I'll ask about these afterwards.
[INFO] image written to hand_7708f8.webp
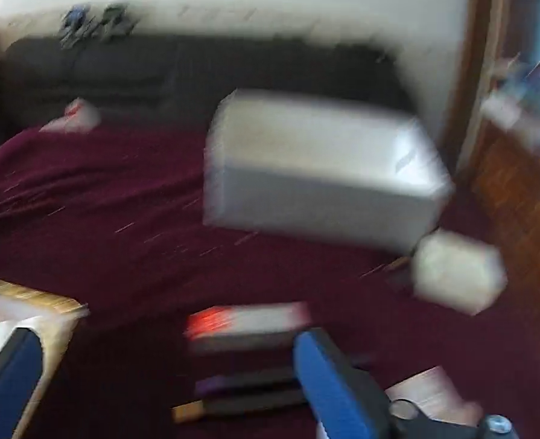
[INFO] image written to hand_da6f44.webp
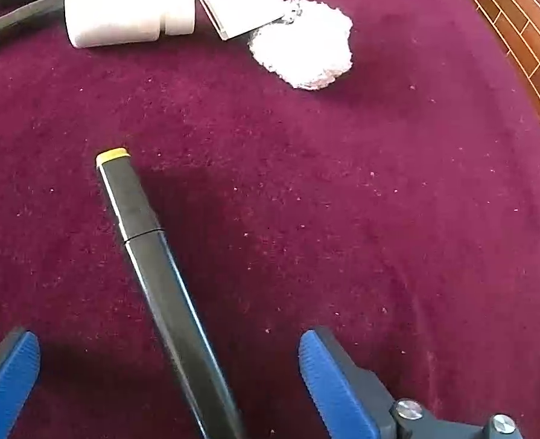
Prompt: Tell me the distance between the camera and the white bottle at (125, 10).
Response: Its depth is about 5.6 in.

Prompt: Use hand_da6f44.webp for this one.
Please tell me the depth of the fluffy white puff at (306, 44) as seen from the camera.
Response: Approximately 6.2 in.

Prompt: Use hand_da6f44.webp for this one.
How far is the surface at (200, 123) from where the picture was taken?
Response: Depth: 5.9 in.

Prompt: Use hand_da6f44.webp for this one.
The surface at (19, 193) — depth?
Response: I'd say 4.7 in.

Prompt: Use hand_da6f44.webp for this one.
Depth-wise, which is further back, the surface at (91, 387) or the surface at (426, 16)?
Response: The surface at (426, 16), it's more distant.

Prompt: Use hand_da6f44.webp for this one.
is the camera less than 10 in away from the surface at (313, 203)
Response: yes

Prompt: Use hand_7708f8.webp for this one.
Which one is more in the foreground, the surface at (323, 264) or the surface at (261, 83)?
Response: Should be the surface at (323, 264).

